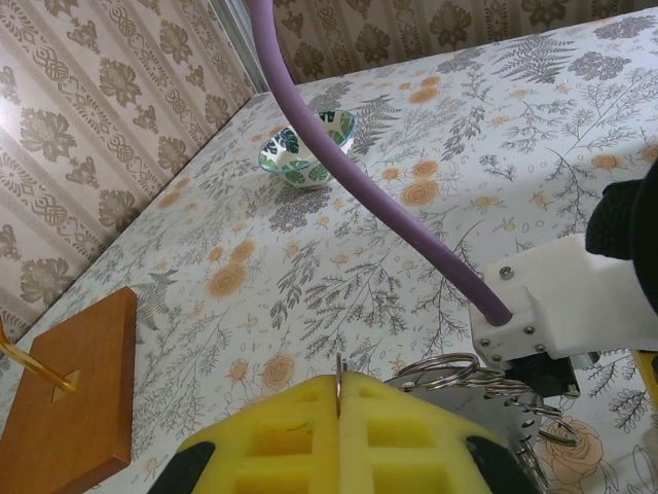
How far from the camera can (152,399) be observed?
1.126 ft

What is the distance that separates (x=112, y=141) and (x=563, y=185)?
1.977 feet

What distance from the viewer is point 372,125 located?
0.548 m

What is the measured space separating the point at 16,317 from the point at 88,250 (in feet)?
0.399

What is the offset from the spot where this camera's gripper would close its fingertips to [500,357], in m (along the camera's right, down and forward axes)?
(0.058, 0.005, 0.047)

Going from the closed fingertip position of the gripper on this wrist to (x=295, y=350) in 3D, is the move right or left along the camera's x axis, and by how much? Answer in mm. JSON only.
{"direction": "left", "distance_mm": 32}

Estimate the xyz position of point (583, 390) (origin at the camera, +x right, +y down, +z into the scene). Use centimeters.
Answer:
(14.3, 8.2, 22.7)

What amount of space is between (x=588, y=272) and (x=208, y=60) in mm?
779

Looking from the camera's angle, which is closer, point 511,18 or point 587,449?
point 587,449

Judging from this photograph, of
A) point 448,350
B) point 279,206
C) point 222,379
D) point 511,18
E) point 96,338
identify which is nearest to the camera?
point 448,350

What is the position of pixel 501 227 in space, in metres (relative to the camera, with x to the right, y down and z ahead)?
(0.141, -0.016, 0.334)

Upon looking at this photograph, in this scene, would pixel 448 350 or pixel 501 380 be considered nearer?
pixel 501 380

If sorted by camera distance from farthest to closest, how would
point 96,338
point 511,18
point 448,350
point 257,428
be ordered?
point 511,18 → point 96,338 → point 448,350 → point 257,428

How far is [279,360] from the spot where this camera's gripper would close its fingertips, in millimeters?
240

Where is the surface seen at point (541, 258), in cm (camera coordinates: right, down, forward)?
(8.0, 0.4, 15.4)

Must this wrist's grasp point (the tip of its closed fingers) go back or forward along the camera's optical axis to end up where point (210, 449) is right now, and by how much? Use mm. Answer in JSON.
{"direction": "back", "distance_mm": 31}

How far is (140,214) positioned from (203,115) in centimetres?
22.8

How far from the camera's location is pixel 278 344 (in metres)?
0.335

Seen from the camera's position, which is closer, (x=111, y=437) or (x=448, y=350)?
(x=448, y=350)

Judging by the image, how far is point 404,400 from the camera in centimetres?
7.6

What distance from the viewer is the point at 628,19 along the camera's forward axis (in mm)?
494

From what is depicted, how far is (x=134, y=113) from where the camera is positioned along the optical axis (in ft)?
2.066

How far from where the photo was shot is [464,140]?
1.451 feet

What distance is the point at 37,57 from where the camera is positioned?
515mm

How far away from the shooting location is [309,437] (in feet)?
0.224

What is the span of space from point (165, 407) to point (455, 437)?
1.080 ft

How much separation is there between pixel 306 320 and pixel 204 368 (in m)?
0.099
